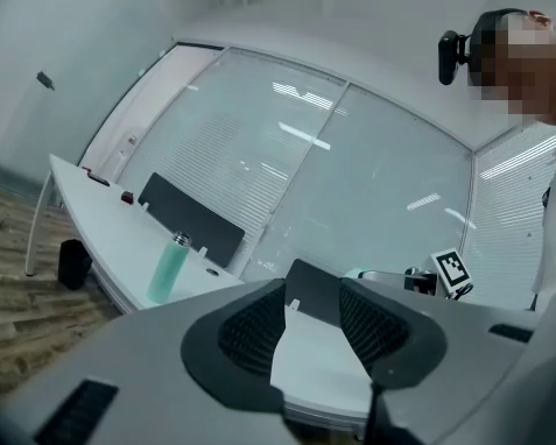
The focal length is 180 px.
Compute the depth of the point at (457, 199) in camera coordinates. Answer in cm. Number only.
87.5
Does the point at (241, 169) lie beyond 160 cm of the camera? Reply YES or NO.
NO
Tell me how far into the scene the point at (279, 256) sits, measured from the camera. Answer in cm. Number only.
100.6
